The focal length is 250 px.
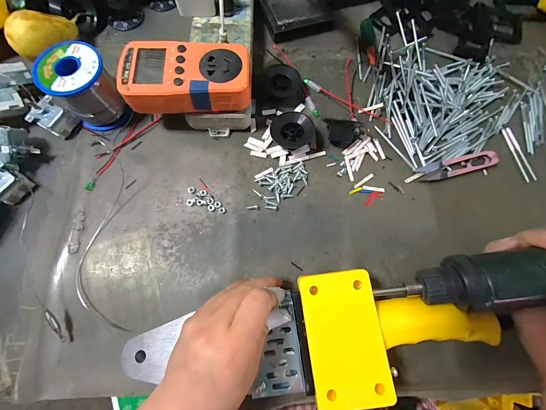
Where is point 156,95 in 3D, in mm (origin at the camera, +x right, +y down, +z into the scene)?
(-113, -106, 242)

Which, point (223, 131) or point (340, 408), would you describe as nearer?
point (340, 408)

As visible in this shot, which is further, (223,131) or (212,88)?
(223,131)

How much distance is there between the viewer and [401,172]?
0.296m

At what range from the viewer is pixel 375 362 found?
194 mm

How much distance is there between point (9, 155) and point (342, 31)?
1.419 ft

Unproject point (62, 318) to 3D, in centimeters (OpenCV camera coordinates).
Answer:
(-19.8, 10.7, 23.5)

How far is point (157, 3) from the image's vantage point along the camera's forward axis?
1.154 ft

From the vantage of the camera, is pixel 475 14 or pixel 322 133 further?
pixel 475 14

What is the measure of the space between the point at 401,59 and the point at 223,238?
0.316m

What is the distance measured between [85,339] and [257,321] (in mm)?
184

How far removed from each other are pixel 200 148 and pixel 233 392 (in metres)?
0.239

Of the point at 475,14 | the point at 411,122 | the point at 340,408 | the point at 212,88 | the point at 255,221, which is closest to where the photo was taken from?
the point at 340,408

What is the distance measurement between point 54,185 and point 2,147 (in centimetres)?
5.6

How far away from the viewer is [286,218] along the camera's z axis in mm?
275

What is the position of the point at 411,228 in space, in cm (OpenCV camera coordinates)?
(15.3, 2.6, 27.6)

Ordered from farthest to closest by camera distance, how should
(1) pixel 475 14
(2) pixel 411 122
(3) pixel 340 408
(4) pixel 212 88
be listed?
(1) pixel 475 14 → (2) pixel 411 122 → (4) pixel 212 88 → (3) pixel 340 408

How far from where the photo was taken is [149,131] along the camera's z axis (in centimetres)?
30.0

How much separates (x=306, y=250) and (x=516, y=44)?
432mm

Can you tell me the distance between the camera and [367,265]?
264mm

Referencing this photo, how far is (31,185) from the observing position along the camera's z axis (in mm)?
276

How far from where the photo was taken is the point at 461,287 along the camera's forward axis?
0.183 meters

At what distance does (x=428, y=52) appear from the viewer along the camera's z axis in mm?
345
